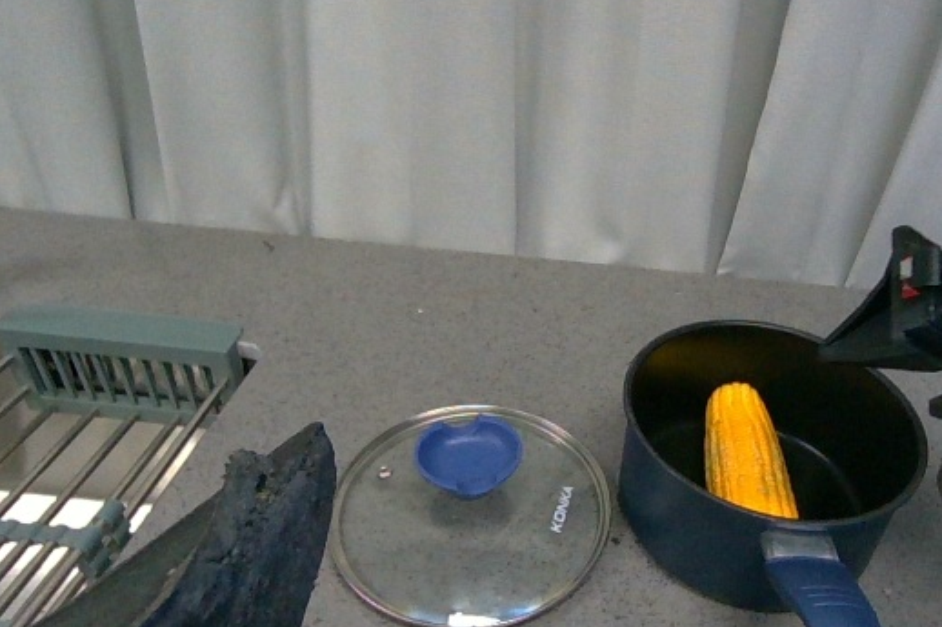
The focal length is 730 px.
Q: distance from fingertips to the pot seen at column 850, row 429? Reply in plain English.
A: The gap is 41.4 centimeters.
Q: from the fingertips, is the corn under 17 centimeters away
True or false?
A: False.
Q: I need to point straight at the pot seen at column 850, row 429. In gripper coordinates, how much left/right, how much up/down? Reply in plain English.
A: It's 17.6 centimeters right and 23.2 centimeters down.
